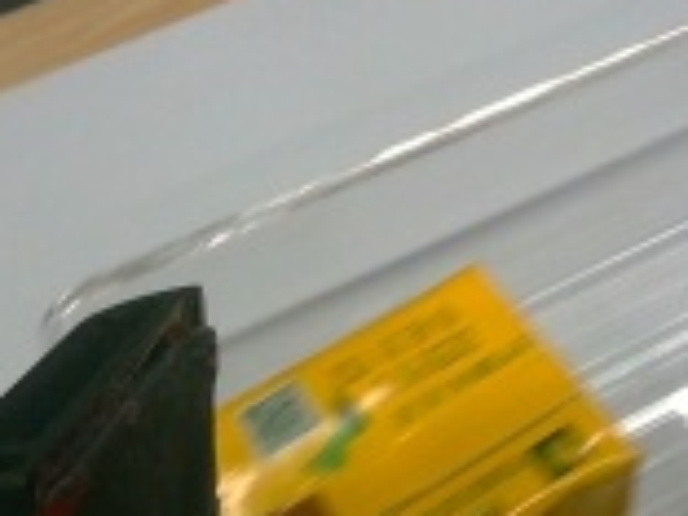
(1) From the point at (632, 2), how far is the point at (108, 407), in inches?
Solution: 12.4 inches
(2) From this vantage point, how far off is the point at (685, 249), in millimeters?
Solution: 277 millimeters
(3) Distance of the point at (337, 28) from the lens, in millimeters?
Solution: 367 millimeters
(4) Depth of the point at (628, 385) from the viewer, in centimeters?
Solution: 25.2 centimeters
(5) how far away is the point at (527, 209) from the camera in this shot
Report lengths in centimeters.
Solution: 29.7 centimeters
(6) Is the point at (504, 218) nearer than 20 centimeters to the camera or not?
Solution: no
